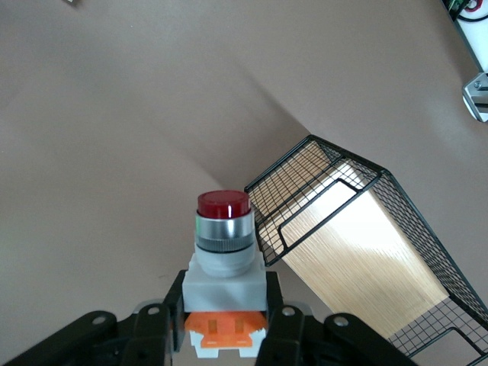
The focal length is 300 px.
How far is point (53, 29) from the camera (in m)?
0.441
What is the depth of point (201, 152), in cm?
51.4
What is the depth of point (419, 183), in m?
0.564
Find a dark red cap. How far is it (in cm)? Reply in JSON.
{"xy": [217, 203], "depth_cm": 12.9}
